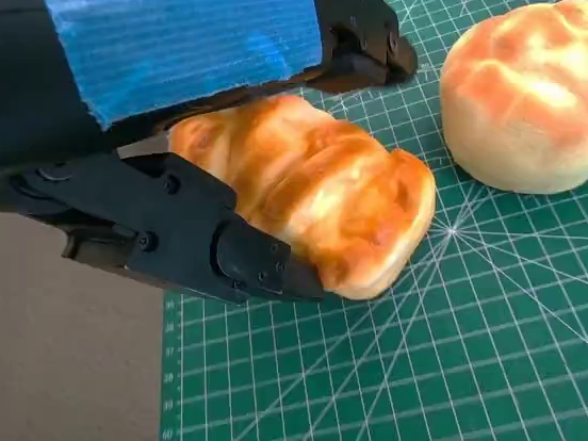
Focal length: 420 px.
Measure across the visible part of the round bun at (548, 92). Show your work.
Physical size: about 6.9 cm
Endpoints: (548, 3), (548, 194)
Apparent size = 194 - 3 = 191 px
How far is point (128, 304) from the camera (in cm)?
18.0
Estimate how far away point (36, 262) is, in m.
0.203
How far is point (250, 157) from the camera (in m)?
0.138
